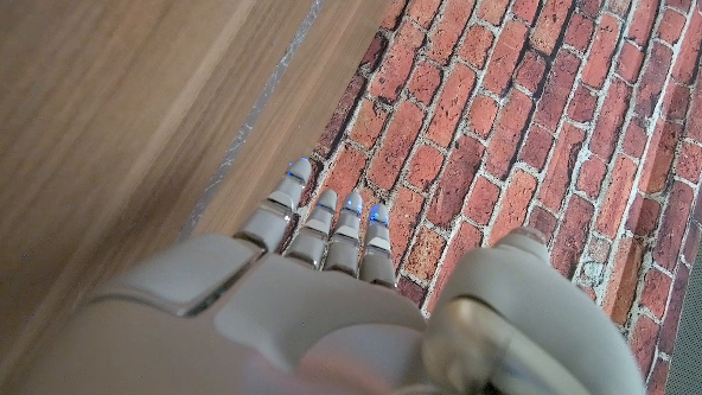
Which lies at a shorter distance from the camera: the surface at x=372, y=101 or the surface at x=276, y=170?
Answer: the surface at x=276, y=170
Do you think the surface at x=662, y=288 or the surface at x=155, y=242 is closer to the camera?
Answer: the surface at x=155, y=242
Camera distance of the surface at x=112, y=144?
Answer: 14.1 centimetres
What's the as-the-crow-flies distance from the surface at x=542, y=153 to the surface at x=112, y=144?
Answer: 67.6 centimetres
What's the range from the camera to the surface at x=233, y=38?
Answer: 18.5 centimetres
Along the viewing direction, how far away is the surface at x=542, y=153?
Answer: 55.0 centimetres
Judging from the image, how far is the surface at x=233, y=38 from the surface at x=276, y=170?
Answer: 20.8 centimetres
